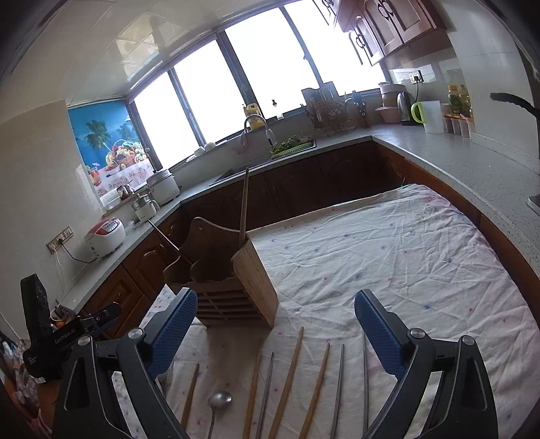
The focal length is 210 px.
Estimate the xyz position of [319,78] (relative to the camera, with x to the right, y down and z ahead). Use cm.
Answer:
(40.4, -136.4, 145.3)

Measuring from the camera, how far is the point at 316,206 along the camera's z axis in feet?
4.41

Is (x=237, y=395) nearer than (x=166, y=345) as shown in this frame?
No

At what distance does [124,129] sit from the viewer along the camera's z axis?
166.9 centimetres

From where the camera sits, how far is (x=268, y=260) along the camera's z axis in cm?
46.9

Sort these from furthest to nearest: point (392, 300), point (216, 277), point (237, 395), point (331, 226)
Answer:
point (331, 226)
point (216, 277)
point (392, 300)
point (237, 395)

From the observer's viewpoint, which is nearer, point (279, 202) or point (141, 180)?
point (279, 202)

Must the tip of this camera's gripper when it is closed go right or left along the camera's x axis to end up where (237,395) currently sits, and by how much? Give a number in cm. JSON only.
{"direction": "left", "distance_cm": 5.2}

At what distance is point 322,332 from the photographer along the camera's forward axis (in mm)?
266

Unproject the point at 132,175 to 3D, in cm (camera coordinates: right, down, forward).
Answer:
(-149.7, -59.1, 176.5)

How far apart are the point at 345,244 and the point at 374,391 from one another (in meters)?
0.29

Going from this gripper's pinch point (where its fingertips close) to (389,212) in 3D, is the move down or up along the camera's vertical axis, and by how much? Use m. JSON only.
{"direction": "up", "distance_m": 0.082}

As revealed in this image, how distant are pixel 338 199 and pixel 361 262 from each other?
3.289 ft

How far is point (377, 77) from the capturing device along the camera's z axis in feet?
4.29

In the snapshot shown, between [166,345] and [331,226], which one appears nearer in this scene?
[166,345]

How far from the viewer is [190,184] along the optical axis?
203.0cm

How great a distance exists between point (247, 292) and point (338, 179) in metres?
1.11

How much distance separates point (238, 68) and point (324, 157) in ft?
4.35

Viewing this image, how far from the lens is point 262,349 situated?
0.906ft

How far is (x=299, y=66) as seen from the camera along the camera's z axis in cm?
142.4

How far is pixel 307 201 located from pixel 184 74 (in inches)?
74.68

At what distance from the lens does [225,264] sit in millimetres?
324

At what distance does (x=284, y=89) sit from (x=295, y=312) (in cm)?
189.0

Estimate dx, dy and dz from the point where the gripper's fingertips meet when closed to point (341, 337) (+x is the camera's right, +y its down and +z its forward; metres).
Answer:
(0.089, 0.107, 0.116)

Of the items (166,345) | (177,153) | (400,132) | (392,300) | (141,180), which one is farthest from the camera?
(177,153)

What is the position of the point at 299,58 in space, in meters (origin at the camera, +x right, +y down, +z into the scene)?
(0.229, -1.560, 1.386)

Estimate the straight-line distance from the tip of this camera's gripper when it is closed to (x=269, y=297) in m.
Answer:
0.20
